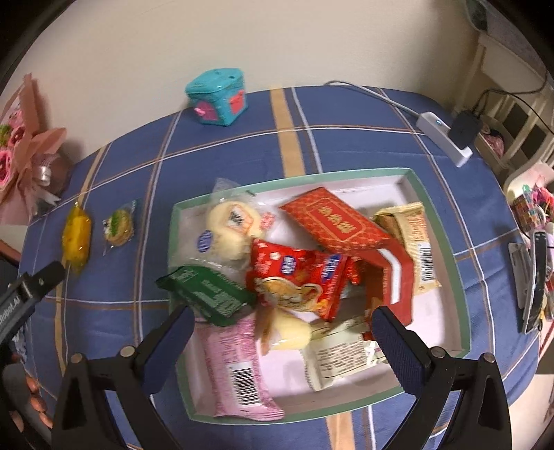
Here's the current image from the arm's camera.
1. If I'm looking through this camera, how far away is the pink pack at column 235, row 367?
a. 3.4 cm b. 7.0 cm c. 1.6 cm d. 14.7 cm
d. 14.7 cm
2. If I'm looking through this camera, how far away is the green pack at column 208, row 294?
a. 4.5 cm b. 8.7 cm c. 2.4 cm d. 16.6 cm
d. 16.6 cm
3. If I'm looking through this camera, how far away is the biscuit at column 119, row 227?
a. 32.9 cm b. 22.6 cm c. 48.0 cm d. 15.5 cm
b. 22.6 cm
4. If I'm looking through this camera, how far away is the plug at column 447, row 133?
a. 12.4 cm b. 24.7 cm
b. 24.7 cm
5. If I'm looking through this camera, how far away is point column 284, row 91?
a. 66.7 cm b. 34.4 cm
b. 34.4 cm
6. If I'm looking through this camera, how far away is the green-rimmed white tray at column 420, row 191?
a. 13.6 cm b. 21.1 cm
b. 21.1 cm
